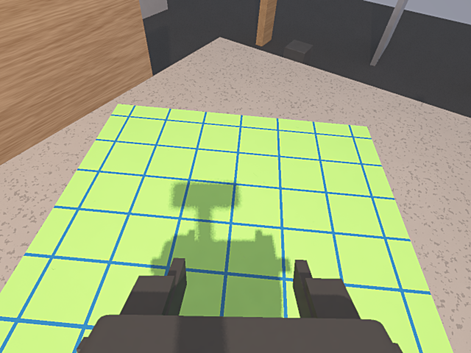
How far is the spot at pixel (410,253) in front of your fingers, counting only the gripper's forward direction?
Roughly 0.11 m ahead of the tips.
Determine whether the spot at pixel (452,205) is positioned to the right of the gripper in the frame.
yes
What is the projected distance from the fingertips to the spot at pixel (452,205) along the approach direction?
0.17 m.
How far do I shift left or right to line up with the spot at pixel (410,253)?
Should be 0.17 m right.
Going 0.072 m along the direction the fingers point: short of the spot at pixel (165,205) still?
yes
